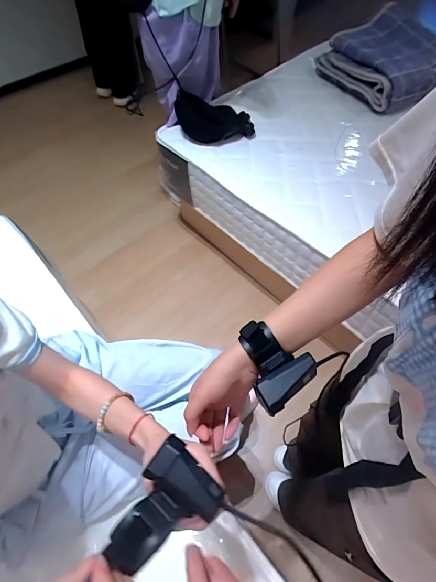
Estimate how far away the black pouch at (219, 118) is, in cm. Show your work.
Endpoints: (174, 105), (254, 135)
Actual size ≈ 29.6 cm
Size in pixels = √((254 − 174)² + (135 − 105)²) = 85 px
Focal length ≈ 350 px
Depth = focal length × actual size / size in pixels = 350 × 29.6 / 85 = 121.9 cm
